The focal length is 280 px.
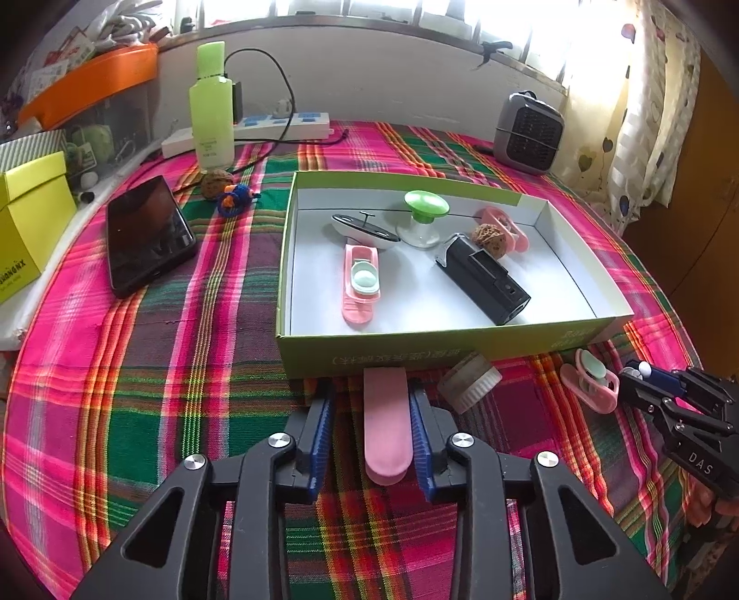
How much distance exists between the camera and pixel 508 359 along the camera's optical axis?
0.150 meters

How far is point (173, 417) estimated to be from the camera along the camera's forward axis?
10.7cm

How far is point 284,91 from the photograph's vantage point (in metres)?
0.404

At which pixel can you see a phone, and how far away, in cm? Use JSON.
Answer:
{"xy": [146, 233], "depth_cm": 16.8}

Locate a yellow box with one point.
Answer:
[26,222]

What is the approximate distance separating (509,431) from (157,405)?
18.0cm

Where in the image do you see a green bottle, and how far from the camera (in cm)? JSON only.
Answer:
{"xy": [211, 109], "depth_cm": 20.1}

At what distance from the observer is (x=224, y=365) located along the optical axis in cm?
12.9

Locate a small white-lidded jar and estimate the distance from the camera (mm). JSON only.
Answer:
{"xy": [469, 386], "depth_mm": 113}

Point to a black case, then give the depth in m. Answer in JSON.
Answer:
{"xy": [483, 279], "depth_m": 0.162}

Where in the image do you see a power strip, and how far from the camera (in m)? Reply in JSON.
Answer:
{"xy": [259, 132], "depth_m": 0.306}

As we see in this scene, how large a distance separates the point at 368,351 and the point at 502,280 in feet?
0.328

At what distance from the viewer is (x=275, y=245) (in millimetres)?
185

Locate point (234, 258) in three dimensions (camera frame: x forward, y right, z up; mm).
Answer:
(176, -92, 38)

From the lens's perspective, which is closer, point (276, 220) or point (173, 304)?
point (173, 304)

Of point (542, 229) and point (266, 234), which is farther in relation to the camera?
point (542, 229)

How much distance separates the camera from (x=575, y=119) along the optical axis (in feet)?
1.484

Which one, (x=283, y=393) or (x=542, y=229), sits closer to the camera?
(x=283, y=393)

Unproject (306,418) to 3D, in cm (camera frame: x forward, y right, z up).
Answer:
(9.0, -2.1, -3.5)

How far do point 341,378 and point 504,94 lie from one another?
2.324ft

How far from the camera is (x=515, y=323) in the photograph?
0.168 metres

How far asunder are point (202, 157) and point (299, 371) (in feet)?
0.890

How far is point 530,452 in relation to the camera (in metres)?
0.118
